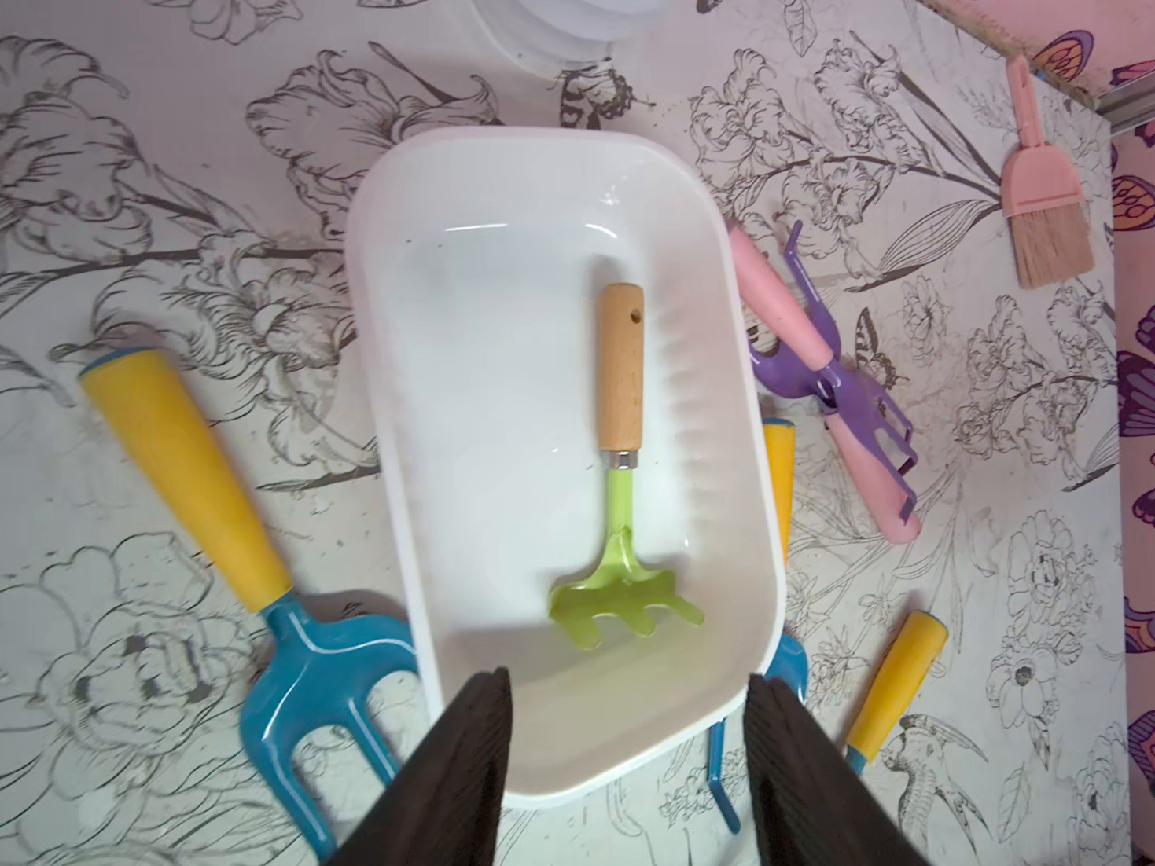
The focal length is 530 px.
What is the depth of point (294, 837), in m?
0.220
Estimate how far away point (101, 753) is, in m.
0.196
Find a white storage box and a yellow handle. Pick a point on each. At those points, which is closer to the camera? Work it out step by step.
White storage box: pixel (496, 222), depth ~ 26.1 cm
Yellow handle: pixel (134, 389), depth ~ 18.8 cm
Depths: 18.8 < 26.1
Closer to the camera: yellow handle
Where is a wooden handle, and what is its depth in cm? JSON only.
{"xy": [622, 301], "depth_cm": 26.4}
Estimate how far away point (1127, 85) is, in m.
0.538
